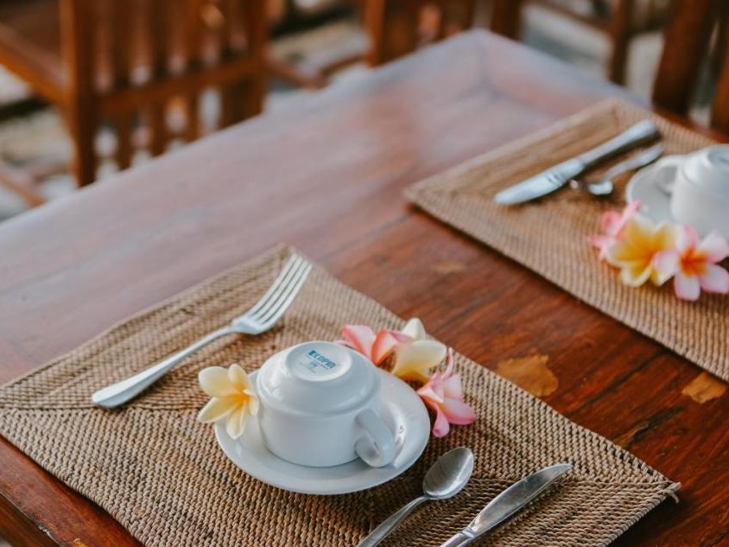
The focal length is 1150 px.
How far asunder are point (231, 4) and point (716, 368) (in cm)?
139

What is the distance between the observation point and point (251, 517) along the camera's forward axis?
80 centimetres

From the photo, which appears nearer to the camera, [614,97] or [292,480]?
[292,480]

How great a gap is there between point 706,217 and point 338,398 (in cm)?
47

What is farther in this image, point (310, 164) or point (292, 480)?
point (310, 164)

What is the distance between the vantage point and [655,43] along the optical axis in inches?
130

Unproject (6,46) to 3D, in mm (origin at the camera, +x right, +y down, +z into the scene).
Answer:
(-650, -413, 2054)

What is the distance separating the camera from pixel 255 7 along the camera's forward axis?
2.14 metres

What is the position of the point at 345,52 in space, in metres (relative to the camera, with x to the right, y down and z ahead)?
(-0.04, -0.53, 2.73)

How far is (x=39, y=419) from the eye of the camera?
86 cm

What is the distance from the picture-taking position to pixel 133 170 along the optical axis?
3.86ft

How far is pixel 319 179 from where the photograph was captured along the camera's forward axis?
1184 mm

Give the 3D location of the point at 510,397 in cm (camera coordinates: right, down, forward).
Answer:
(12, 10, 93)

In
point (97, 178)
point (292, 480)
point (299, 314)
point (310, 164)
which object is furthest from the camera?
point (97, 178)

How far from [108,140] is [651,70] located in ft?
4.81

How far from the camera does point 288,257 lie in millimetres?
1067

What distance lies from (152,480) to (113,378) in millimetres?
117

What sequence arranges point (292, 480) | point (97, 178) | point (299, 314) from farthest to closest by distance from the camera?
point (97, 178) > point (299, 314) > point (292, 480)

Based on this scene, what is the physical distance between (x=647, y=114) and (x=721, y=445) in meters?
0.53

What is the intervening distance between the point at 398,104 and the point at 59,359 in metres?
0.56

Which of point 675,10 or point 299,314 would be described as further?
point 675,10

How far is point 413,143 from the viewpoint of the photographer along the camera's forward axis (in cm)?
126

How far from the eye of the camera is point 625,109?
4.41 ft
